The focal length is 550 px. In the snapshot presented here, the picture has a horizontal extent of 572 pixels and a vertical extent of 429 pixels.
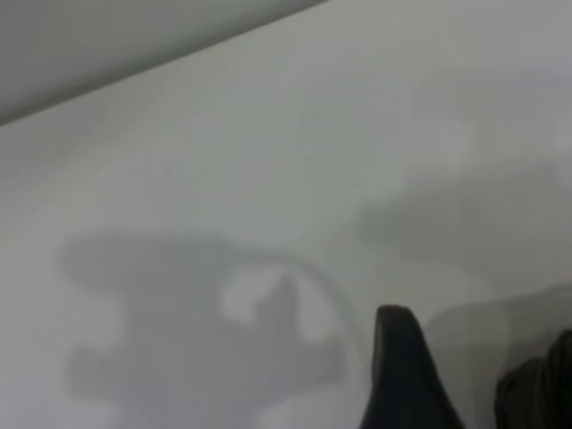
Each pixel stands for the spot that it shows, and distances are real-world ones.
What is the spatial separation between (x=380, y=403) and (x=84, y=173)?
285 millimetres

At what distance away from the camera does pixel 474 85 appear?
38.2cm

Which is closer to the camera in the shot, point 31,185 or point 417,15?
point 31,185

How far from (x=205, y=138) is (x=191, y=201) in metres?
0.042

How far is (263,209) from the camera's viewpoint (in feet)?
1.125

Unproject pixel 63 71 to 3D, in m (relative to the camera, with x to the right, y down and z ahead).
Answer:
(-0.138, -0.090, 0.334)

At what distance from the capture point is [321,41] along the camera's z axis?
0.372 metres

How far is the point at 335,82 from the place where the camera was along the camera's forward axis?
36.8 centimetres

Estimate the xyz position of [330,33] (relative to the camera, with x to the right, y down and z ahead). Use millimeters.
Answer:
(26, -128, 375)

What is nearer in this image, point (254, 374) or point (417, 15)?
point (254, 374)

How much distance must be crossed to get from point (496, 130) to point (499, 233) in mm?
72

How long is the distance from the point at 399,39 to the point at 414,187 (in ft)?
0.345

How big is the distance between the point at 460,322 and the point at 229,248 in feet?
0.501

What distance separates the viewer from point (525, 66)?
0.391 metres

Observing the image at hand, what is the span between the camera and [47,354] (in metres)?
0.305

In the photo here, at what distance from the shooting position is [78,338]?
0.309m

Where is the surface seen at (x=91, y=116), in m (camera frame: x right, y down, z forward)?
(-0.123, -0.064, 0.338)

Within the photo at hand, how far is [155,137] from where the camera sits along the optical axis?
1.118 ft

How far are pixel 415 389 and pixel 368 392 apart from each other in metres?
0.254

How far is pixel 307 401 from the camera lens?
0.324 m
